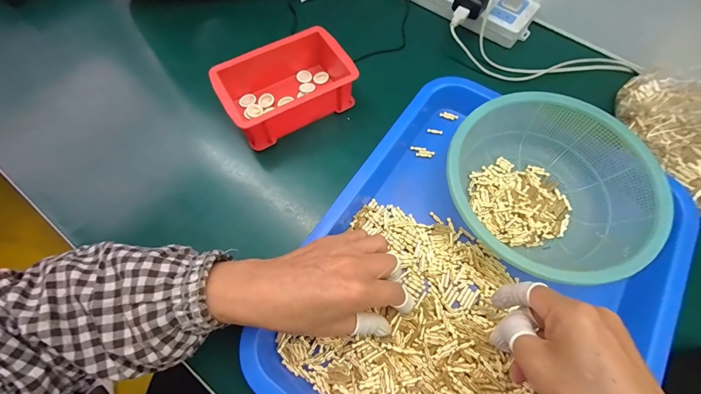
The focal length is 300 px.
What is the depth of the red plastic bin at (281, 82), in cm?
36.4
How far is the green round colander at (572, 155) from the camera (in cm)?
30.1
